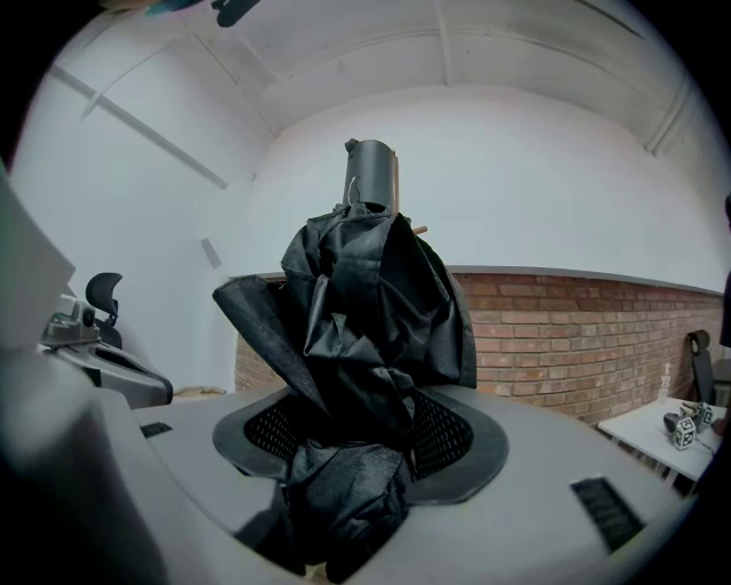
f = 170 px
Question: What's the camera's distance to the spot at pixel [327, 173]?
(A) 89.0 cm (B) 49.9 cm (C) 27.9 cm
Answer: A

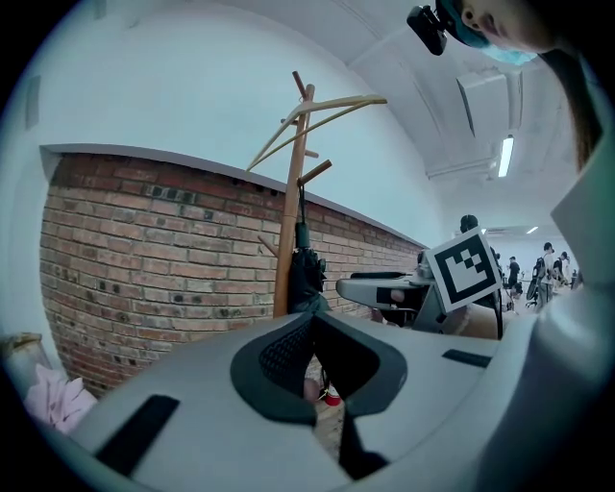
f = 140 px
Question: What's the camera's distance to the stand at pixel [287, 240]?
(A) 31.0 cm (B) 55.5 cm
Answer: A

